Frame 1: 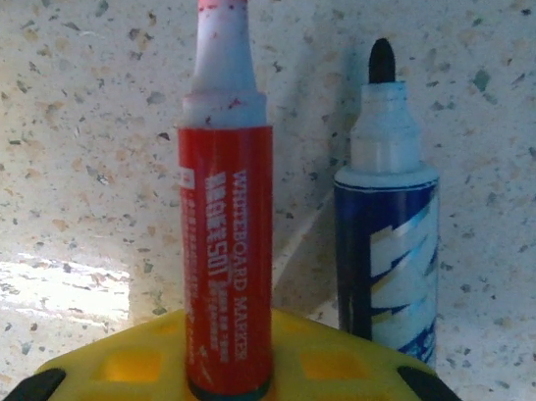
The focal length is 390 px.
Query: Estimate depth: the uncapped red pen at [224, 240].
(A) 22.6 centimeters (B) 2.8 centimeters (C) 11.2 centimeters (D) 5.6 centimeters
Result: (D)
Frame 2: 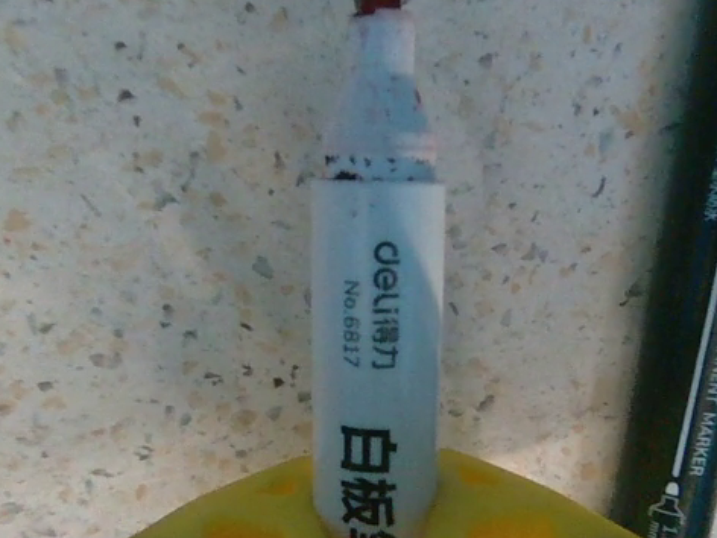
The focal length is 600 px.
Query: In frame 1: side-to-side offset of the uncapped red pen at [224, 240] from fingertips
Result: left by 0.1 centimeters
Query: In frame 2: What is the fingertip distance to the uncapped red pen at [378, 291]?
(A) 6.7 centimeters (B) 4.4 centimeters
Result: (B)
